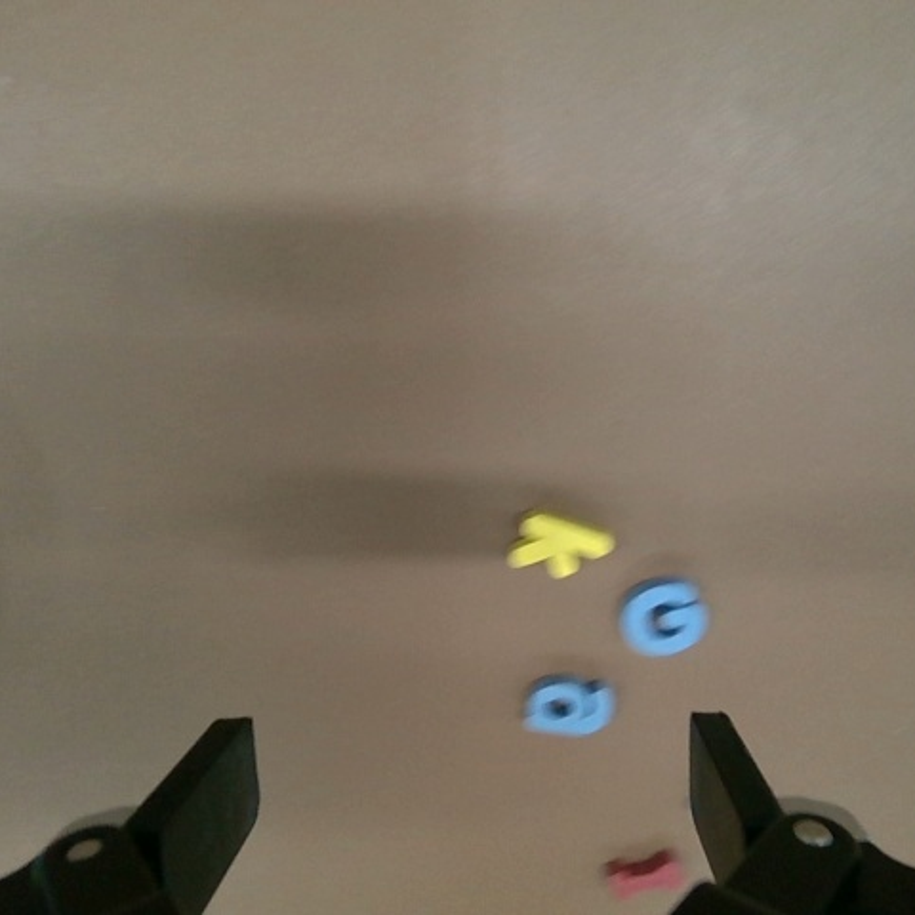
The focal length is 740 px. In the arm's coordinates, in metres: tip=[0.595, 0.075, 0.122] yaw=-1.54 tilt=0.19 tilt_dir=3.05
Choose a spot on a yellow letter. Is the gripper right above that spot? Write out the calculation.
Yellow letter: pixel (555, 544)
Going straight down, the gripper lands at: (496, 516)
Error right in the picture ≈ 0.023 m
Error up in the picture ≈ -0.009 m
Picture right, in the arm's axes = (cos(yaw), sin(yaw)) = (cos(-1.54), sin(-1.54)) = (0.031, -1.000)
Picture up, in the arm's axes = (-sin(yaw), cos(yaw)) = (1.000, 0.031)
Move = error right · picture right + error up · picture up = 0.023 · (0.031, -1.000) + (-0.009) · (1.000, 0.031) = (-0.008, -0.023) m
Target = tip + move = (0.595, 0.075) + (-0.008, -0.023) = (0.587, 0.052) m
Length of the move = √((-0.008)² + (-0.023)²) = 0.024 m
Lined up (within 0.02 m)? 0.024 ≥ 0.02, so no
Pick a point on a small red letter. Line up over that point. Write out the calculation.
Small red letter: pixel (641, 874)
Going straight down, the gripper lands at: (496, 516)
Error right in the picture ≈ 0.062 m
Error up in the picture ≈ -0.177 m
Picture right, in the arm's axes = (cos(yaw), sin(yaw)) = (cos(-1.54), sin(-1.54)) = (0.031, -1.000)
Picture up, in the arm's axes = (-sin(yaw), cos(yaw)) = (1.000, 0.031)
Move = error right · picture right + error up · picture up = 0.062 · (0.031, -1.000) + (-0.177) · (1.000, 0.031) = (-0.175, -0.067) m
Target = tip + move = (0.595, 0.075) + (-0.175, -0.067) = (0.420, 0.008) m
Length of the move = √((-0.175)² + (-0.067)²) = 0.187 m
Lined up before the move (within 0.02 m)? 0.187 ≥ 0.02, so no
